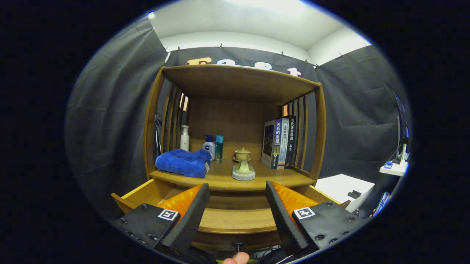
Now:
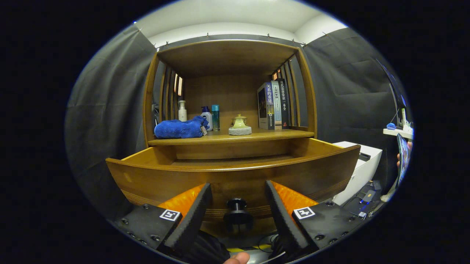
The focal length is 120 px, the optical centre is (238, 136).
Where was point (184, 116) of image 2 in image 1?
[186, 142]
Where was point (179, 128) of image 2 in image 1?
[181, 167]
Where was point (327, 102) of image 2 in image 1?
[331, 132]
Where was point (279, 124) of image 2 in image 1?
[283, 164]
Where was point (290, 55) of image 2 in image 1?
[308, 91]
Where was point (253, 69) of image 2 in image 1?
[264, 99]
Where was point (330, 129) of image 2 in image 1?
[329, 161]
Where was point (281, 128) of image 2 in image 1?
[283, 168]
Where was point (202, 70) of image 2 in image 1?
[211, 94]
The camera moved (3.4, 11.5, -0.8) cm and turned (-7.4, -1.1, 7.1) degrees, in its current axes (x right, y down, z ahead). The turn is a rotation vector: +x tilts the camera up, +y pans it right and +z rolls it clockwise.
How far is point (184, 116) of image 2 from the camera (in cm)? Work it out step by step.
Match in image 1: (186, 142)
Lens distortion: too large to triangulate
Estimated depth ≈ 57.5 cm
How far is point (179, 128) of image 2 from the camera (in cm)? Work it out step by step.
Match in image 1: (181, 167)
Lens distortion: too large to triangulate
Estimated depth ≈ 35.8 cm
